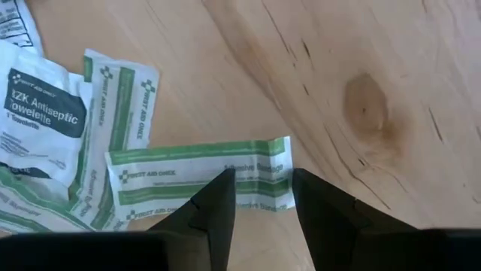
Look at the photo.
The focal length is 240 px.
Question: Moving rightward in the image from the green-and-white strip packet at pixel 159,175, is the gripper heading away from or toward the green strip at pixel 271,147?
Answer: toward

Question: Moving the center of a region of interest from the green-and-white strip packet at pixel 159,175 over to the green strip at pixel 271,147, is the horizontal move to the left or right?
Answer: right

